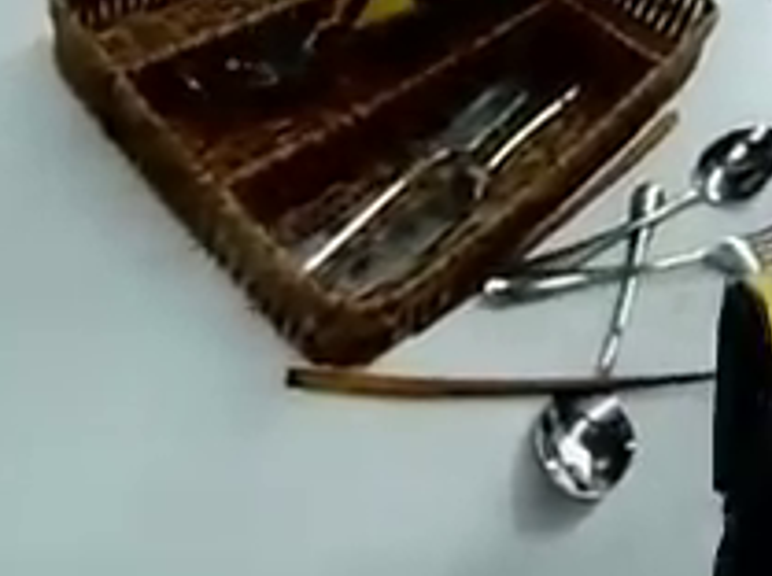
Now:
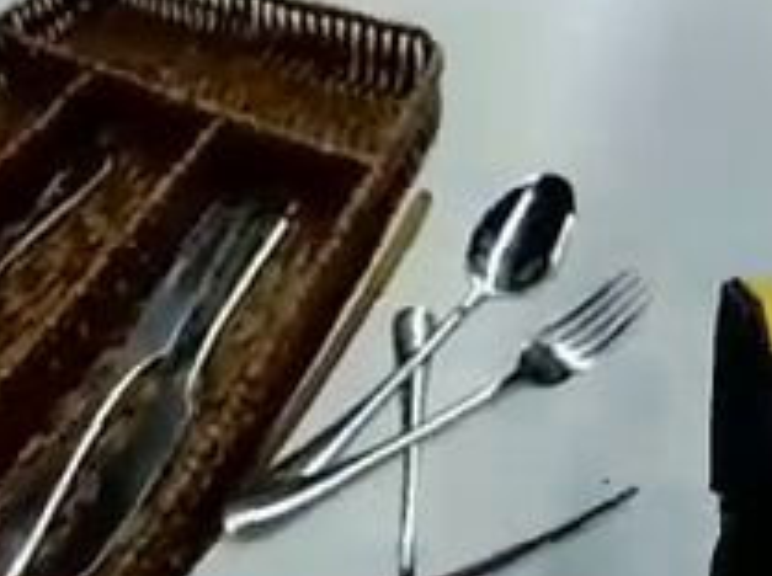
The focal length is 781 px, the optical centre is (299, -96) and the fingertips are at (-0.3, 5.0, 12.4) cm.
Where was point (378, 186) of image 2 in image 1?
[649, 92]
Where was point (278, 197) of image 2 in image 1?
[568, 77]
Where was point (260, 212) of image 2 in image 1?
[553, 83]
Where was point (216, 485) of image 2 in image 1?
[482, 257]
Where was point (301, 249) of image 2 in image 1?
[581, 116]
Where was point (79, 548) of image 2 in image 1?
[365, 269]
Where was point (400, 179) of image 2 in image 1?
[663, 94]
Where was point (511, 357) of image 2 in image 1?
[713, 243]
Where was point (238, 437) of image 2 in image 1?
[507, 229]
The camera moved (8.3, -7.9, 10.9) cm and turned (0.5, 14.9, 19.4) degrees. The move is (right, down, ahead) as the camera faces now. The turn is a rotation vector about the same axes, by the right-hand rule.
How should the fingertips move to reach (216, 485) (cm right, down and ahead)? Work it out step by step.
In image 1: (482, 257)
Lens distortion: too large to triangulate
Depth by eye: about 22.6 cm
Right of the camera: about -3.1 cm
Down from the camera: about 21.2 cm
From the fingertips = (right, down, depth) - fingertips = (-3.1, 21.2, 22.6) - (-0.3, 5.0, 12.4) = (-2.8, 16.2, 10.2) cm
Is that point where the fingertips would close? no
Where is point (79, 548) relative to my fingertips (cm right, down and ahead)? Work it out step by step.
In image 1: (365, 269)
Lens distortion: too large to triangulate
Depth by eye: about 21.1 cm
Right of the camera: about -8.3 cm
Down from the camera: about 24.3 cm
From the fingertips = (right, down, depth) - fingertips = (-8.3, 24.3, 21.1) - (-0.3, 5.0, 12.4) = (-8.0, 19.3, 8.7) cm
Is that point where the fingertips would close? no
